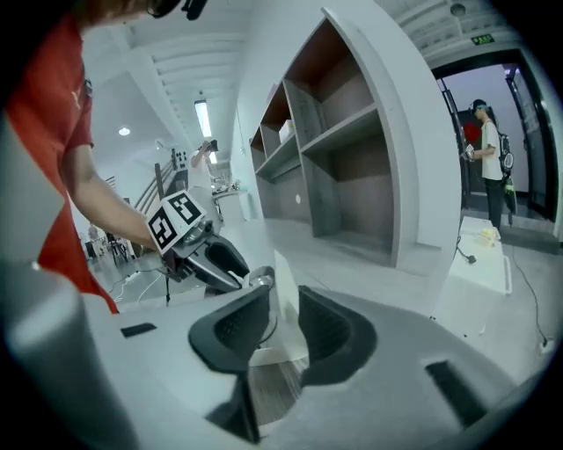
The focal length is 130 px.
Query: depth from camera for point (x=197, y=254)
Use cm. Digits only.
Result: 19.8
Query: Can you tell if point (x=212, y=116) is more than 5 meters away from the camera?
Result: No
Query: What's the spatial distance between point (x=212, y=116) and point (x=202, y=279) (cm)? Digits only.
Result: 344.4
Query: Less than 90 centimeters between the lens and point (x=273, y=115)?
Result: Yes
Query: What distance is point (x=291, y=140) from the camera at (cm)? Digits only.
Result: 41.2
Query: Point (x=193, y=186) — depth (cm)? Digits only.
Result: 150.7
